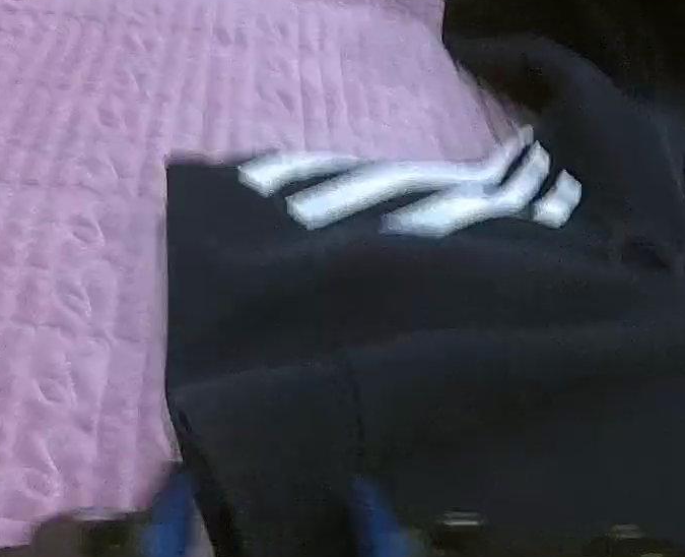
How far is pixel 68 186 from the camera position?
0.885 feet

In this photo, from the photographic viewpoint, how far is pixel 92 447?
199 millimetres

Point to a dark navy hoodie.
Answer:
[587,392]

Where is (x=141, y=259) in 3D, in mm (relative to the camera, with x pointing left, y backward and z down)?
(70, -255, -7)

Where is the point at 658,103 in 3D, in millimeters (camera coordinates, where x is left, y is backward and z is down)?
(-179, -391, -99)

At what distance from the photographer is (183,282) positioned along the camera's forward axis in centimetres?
21.3

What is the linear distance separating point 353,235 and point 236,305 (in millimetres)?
44

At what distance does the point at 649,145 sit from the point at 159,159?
0.22 metres

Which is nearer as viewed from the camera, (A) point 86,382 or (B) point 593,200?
(A) point 86,382

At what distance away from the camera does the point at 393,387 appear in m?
0.18

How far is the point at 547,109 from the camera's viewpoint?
0.34 metres

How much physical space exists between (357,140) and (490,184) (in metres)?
0.06

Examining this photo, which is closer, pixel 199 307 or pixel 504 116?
pixel 199 307

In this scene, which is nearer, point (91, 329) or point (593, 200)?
point (91, 329)

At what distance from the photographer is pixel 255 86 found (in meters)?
0.35

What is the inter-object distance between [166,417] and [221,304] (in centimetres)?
3.9

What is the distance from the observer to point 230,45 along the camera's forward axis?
0.37 metres

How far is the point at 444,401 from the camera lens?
18.7 cm
